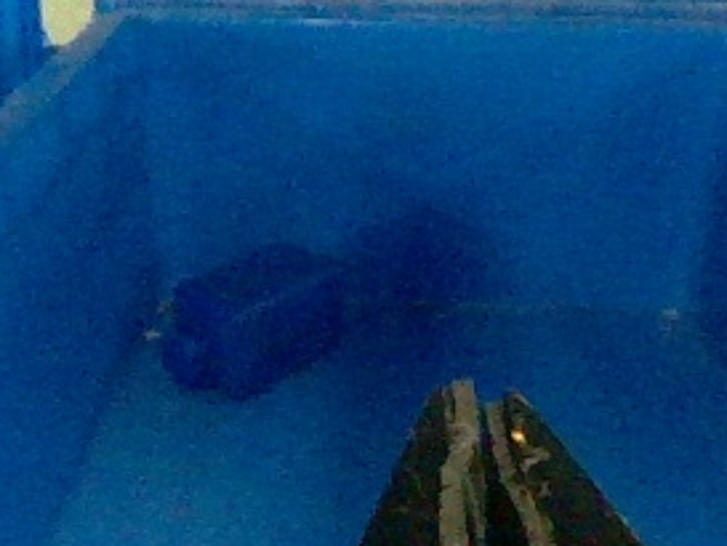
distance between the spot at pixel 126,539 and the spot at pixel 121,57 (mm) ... 219
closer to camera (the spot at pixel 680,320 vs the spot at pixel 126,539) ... spot at pixel 126,539
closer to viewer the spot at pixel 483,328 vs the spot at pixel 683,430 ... spot at pixel 683,430
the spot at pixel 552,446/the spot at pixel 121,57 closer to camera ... spot at pixel 552,446
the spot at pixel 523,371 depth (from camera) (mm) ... 524
